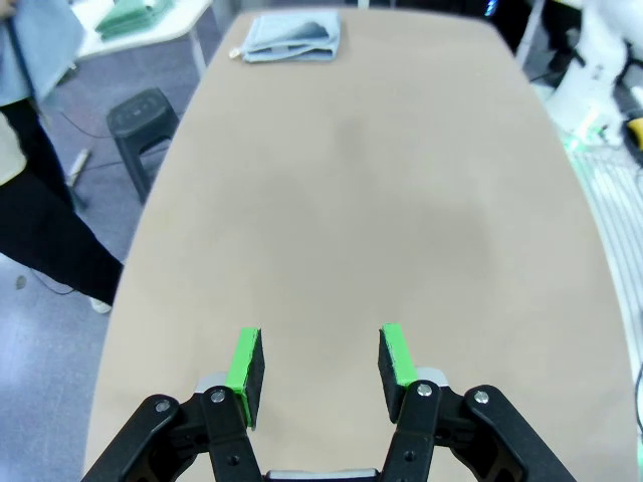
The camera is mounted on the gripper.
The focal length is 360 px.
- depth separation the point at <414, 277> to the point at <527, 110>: 143 millimeters
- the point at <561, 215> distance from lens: 404 millimeters
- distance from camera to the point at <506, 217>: 404 millimeters
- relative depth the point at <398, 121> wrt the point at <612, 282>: 140 millimeters
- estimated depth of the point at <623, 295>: 482 millimeters
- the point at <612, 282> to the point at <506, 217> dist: 170 millimeters
